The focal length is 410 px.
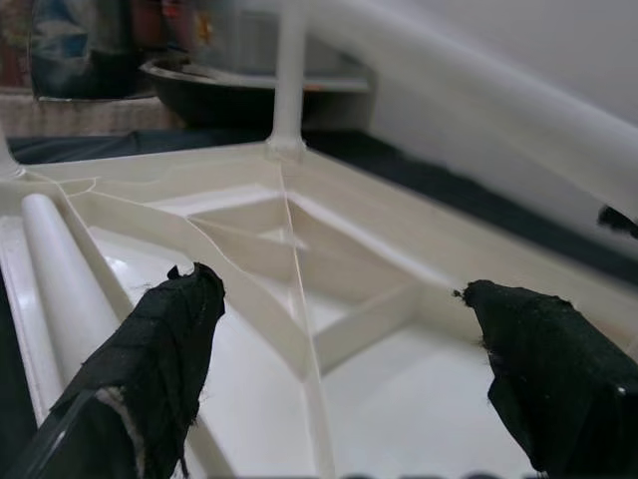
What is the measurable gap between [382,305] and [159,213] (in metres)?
0.20

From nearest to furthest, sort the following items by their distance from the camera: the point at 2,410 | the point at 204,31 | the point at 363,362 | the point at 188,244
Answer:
the point at 2,410, the point at 363,362, the point at 188,244, the point at 204,31

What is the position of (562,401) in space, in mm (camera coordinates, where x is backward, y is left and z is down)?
(-70, -42, 29)

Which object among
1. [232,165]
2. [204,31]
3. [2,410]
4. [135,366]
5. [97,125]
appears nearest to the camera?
[135,366]

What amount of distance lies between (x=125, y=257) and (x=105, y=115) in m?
0.68

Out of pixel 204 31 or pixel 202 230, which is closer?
pixel 202 230

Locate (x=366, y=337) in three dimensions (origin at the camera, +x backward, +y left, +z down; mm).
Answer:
(-261, -28, 65)

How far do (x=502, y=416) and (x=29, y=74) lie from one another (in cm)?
98.2

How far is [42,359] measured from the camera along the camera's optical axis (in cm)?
19.9

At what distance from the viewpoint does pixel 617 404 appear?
61mm

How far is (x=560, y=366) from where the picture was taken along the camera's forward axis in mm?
71

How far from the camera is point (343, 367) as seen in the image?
0.24m

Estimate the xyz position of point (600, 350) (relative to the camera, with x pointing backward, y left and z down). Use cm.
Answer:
(-6.8, -4.7, 1.9)

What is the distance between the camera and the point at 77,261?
0.943 ft

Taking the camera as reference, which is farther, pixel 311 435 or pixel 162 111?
pixel 162 111

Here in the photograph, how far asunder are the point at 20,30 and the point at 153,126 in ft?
0.90

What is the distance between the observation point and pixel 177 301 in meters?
0.08

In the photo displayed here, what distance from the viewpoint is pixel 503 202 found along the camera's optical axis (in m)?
0.53

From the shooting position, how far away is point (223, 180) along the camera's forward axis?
18.00 inches

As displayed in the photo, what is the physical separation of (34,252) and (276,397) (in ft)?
0.66

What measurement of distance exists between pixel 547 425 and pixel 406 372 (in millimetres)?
182

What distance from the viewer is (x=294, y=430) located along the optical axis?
204 millimetres

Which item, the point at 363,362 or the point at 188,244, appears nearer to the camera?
the point at 363,362
